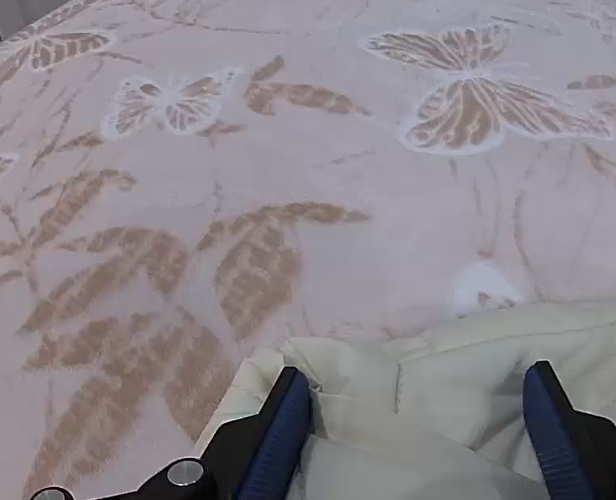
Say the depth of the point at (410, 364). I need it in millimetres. Roughly 122 mm.
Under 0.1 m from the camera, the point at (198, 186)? no
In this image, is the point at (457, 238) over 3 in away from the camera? yes
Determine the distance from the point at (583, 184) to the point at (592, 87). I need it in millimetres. About 86 mm.
